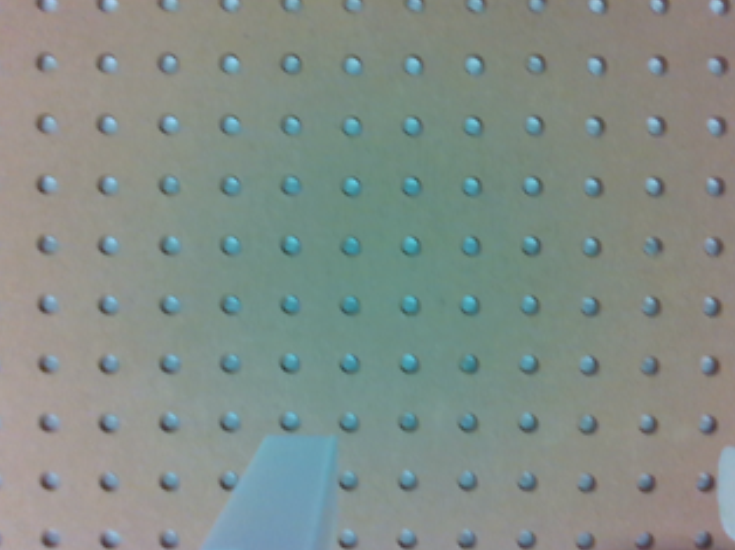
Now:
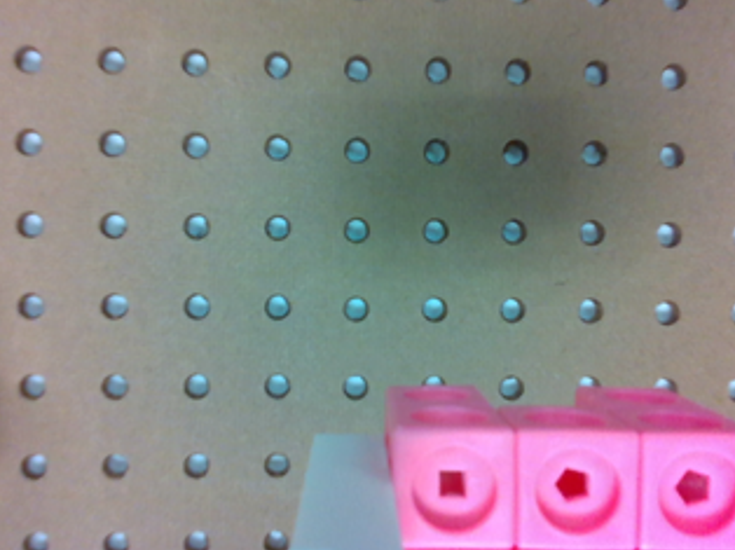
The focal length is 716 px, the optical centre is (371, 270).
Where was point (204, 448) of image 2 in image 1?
out of view
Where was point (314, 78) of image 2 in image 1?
[557, 434]
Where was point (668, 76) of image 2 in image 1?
out of view
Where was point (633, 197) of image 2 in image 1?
out of view
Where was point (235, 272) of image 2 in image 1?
out of view
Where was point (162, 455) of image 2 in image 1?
out of view
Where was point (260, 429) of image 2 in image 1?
out of view
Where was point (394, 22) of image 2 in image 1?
[617, 392]
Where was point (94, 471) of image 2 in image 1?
out of view
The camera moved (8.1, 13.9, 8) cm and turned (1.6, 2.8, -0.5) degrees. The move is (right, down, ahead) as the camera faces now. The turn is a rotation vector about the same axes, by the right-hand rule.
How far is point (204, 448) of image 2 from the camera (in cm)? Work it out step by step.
Match in image 1: out of view, so can't triangulate
Depth by eye ≈ 23.0 cm
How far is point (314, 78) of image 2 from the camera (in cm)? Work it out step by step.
Match in image 1: (557, 434)
Lens distortion: small
With the camera's turn undone = (557, 434) rotated by (-1.6, -2.8, 0.5) degrees = (520, 455)
Disparity in y = 455 - 78 = 377 px
Pixels from centre = 455 - 270 = 185 px
Depth = (focal length · move down - pixels from centre · move ahead) / disparity = (716 · 13.9 - 185 · 8) / 377 = (9952.4 - 1480) / 377 = 8472.4 / 377 = 22.5 cm
